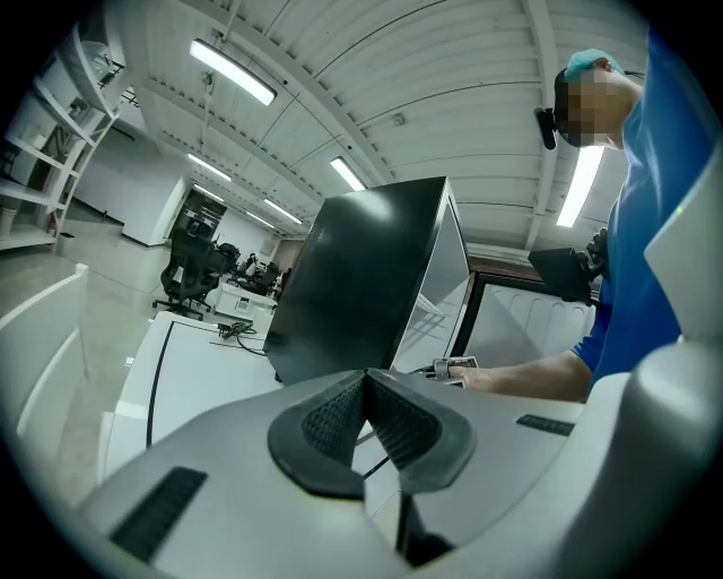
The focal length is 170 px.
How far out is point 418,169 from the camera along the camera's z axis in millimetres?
1904

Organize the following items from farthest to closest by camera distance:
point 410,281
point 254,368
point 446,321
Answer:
point 446,321 → point 254,368 → point 410,281

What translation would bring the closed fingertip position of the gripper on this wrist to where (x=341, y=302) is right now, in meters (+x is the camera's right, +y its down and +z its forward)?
(-0.044, -0.028, 0.178)

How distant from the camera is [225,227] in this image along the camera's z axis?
4.122m

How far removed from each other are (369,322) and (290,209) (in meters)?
4.961

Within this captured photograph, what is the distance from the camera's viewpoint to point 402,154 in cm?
176.6

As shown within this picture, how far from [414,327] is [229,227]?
19.212 feet

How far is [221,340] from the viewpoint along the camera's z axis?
0.382 m

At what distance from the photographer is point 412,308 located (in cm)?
22.5

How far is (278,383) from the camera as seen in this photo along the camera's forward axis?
1.111ft

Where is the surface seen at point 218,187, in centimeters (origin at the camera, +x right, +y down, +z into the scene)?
(-433.1, -301.7, 376.2)

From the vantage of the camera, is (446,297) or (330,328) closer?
(330,328)

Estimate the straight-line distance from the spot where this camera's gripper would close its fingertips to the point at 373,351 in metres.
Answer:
0.117

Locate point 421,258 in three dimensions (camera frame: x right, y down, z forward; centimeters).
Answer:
(8.0, -4.0, 22.2)

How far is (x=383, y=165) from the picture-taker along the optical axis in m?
2.012

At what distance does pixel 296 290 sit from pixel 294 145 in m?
2.965

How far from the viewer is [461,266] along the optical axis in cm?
46.1

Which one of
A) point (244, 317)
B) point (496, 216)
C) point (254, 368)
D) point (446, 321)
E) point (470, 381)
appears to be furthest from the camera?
point (244, 317)

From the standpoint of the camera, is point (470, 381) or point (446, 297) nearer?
point (470, 381)

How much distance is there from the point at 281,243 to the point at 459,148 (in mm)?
4972

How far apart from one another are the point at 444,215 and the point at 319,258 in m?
0.274

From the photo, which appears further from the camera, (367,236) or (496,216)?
(496,216)

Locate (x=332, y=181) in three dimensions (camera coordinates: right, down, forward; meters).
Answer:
(-0.557, -1.957, 2.827)

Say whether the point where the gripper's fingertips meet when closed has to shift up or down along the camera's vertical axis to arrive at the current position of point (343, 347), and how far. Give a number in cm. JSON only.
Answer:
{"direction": "down", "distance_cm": 4.0}

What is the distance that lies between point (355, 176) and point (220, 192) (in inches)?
189.06

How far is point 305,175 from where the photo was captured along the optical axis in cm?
286.2

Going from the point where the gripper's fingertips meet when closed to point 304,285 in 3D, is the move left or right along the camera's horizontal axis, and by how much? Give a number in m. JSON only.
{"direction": "left", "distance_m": 0.141}
